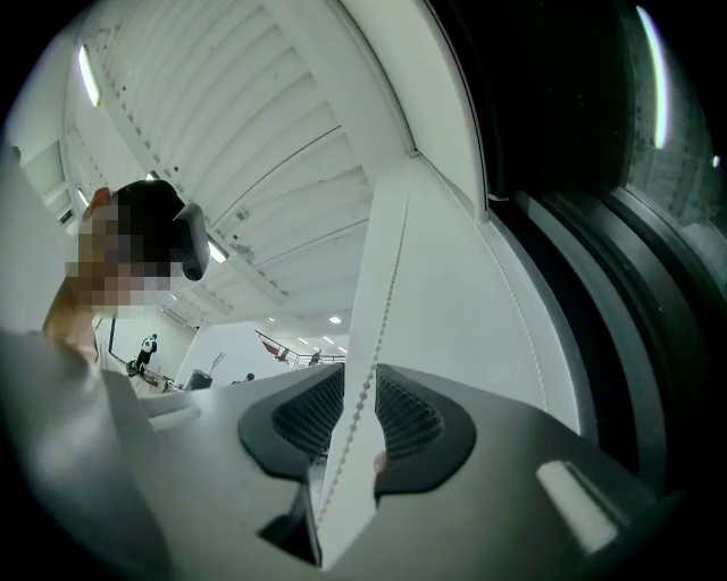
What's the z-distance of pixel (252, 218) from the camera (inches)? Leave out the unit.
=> 54.5
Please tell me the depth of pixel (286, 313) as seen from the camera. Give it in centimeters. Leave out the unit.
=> 220.0
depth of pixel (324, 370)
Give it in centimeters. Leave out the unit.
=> 9.2
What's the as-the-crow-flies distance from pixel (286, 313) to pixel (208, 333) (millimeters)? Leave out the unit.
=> 3050
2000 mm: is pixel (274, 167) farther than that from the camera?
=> No
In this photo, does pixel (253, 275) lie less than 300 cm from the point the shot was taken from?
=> Yes
